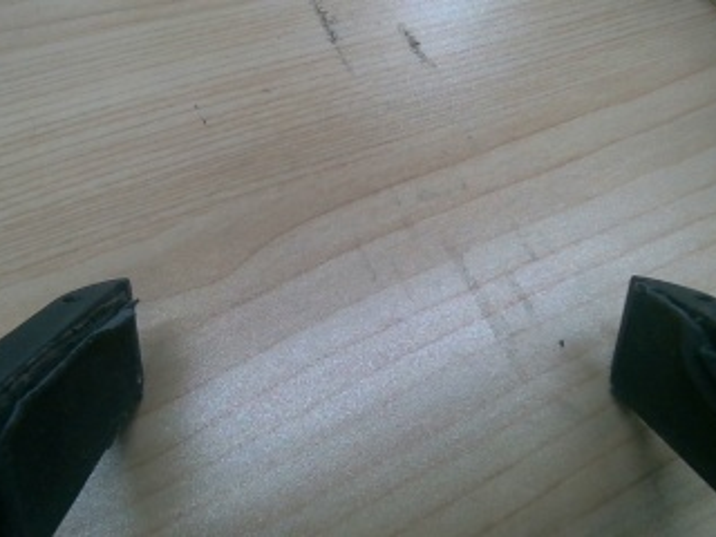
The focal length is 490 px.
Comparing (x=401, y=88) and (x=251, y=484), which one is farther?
(x=401, y=88)

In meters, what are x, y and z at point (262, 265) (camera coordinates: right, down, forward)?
(-0.021, -0.001, 0.107)

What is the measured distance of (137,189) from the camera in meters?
0.113

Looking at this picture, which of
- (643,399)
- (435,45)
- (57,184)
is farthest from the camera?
(435,45)

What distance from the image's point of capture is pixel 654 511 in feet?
0.300

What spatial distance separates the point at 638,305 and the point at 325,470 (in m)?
0.062

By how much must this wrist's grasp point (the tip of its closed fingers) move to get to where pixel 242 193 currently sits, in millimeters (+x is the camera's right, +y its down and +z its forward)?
(-30, -24, 2)

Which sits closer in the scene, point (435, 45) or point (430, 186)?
point (430, 186)

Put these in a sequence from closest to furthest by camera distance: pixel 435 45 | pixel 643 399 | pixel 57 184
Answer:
pixel 643 399, pixel 57 184, pixel 435 45

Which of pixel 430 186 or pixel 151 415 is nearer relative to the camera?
pixel 151 415

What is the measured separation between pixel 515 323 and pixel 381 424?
0.036 metres

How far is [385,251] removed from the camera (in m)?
0.110

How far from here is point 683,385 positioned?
0.075 m

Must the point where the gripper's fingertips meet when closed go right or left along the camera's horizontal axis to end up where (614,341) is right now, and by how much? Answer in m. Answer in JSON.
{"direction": "right", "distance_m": 0.051}

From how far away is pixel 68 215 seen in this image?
0.357 ft

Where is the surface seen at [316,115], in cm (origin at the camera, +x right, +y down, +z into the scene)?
(-1.1, -4.0, 12.6)

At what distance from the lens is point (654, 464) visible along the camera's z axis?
3.73 inches

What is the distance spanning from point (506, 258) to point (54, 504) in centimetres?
9.5

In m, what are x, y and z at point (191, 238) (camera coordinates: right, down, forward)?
(-0.038, -0.007, 0.109)

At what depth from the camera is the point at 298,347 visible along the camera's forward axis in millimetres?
99

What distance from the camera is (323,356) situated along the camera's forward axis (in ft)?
0.325

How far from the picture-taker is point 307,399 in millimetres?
95

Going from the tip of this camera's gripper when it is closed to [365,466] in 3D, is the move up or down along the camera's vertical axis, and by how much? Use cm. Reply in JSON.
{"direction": "down", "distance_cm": 3.1}

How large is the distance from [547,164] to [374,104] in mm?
46

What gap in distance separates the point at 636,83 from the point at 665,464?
0.099 metres

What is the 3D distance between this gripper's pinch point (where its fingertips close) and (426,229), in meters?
0.020

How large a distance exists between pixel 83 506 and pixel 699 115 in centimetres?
17.0
